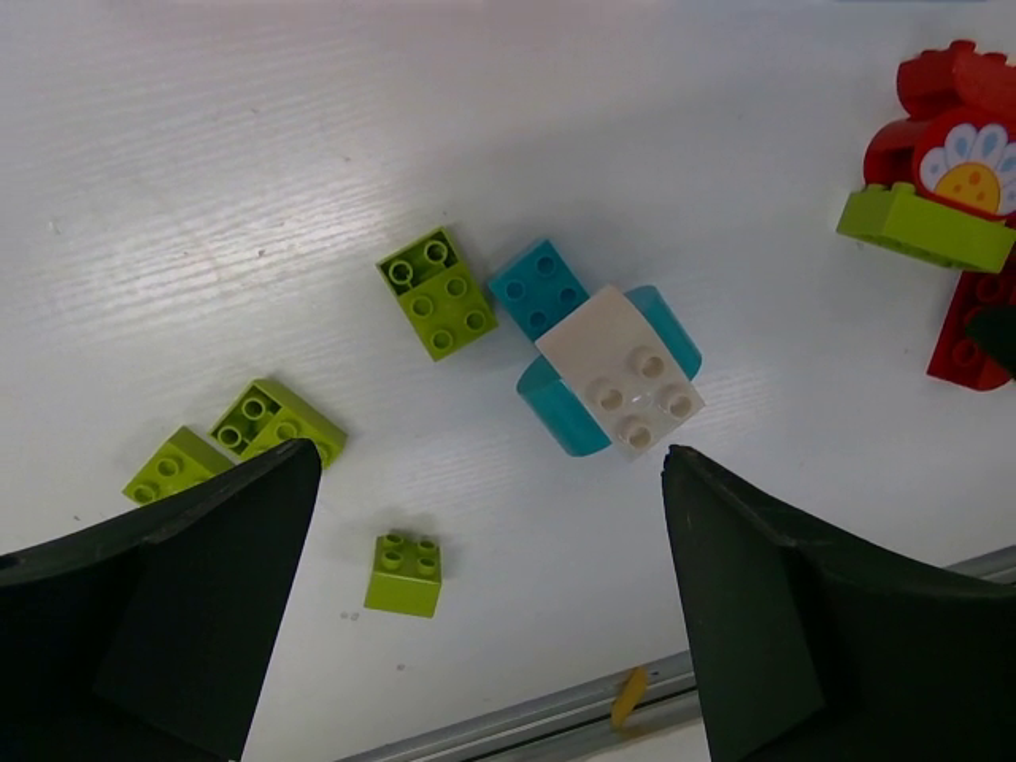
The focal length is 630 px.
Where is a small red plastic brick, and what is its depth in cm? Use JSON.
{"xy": [940, 80], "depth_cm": 25.4}
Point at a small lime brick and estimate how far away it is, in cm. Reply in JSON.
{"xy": [184, 461], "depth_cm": 25.9}
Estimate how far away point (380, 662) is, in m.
0.32
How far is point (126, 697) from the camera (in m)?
0.08
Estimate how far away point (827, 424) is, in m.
0.32
